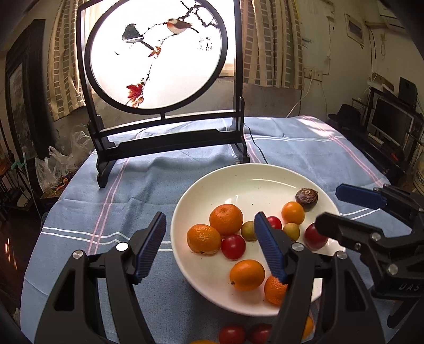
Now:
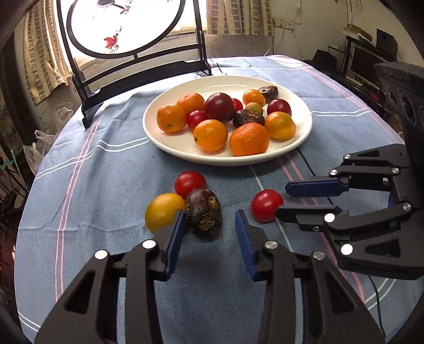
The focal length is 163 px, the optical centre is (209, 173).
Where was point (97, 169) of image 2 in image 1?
hidden
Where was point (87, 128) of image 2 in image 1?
[101, 189]
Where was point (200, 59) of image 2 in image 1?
[235, 129]
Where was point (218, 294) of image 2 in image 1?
out of view
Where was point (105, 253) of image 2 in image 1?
on the gripper
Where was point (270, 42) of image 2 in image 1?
[299, 96]
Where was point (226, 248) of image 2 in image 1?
out of view
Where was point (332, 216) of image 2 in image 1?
moved
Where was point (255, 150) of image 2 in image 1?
hidden
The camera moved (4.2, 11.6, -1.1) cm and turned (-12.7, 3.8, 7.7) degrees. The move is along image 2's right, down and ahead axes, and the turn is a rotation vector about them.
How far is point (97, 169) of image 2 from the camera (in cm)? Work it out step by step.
Same point in image 1: hidden, so can't triangulate
Depth ≈ 19.4 cm
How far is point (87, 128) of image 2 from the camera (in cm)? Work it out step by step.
Same point in image 1: (101, 189)
Lens distortion: too large to triangulate
Depth ≈ 30.9 cm
